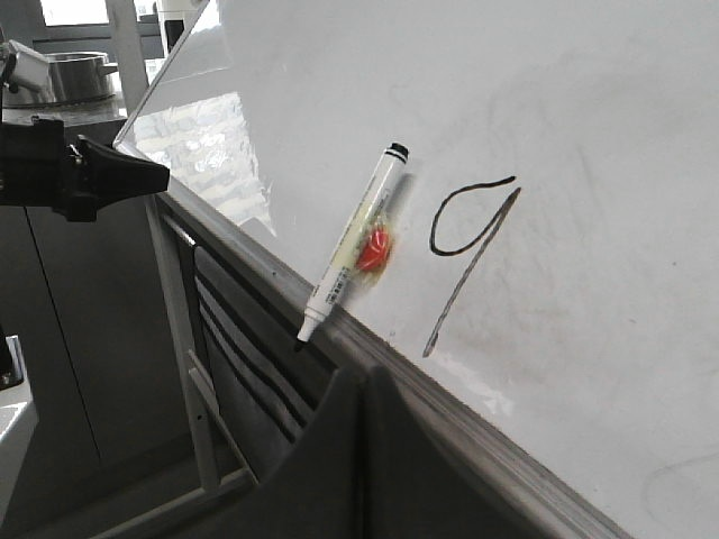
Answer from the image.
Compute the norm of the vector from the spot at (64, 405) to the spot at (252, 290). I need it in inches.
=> 38.4in
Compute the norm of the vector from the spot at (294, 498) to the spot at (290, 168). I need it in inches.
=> 16.1in
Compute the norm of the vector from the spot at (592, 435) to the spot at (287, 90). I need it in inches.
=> 16.3in
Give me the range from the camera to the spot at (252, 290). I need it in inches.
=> 17.3in
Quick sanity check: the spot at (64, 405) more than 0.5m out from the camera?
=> yes
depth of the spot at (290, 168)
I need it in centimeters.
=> 45.9cm
